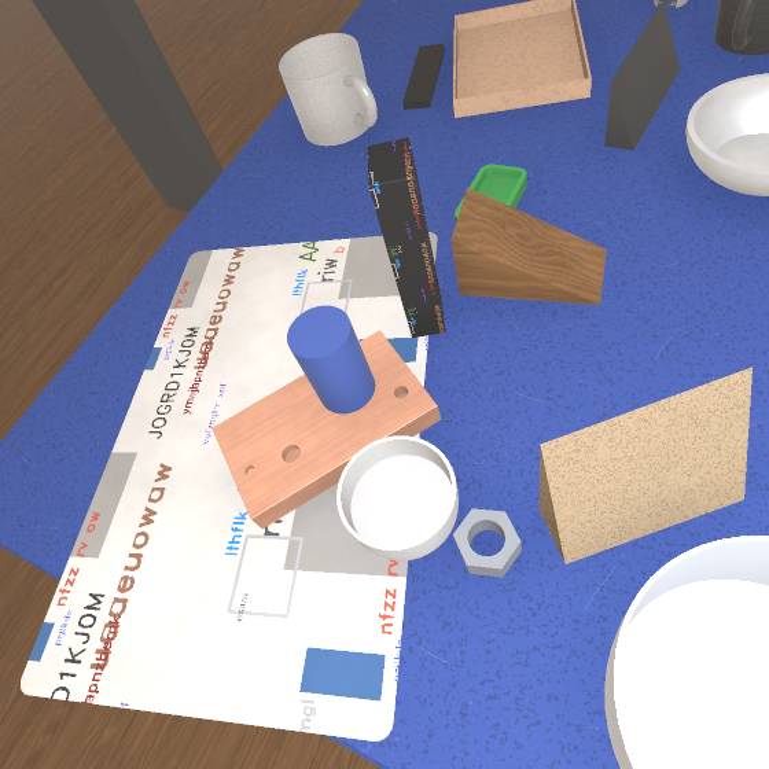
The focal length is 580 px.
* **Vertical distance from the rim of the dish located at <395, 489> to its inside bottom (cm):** 2 centimetres
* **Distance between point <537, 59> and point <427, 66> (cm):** 11 centimetres
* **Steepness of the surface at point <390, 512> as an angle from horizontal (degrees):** 0 degrees
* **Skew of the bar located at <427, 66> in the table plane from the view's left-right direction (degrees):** 78 degrees
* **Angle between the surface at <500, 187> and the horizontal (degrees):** 0 degrees
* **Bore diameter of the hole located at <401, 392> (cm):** 1 centimetre
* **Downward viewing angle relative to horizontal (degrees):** 55 degrees
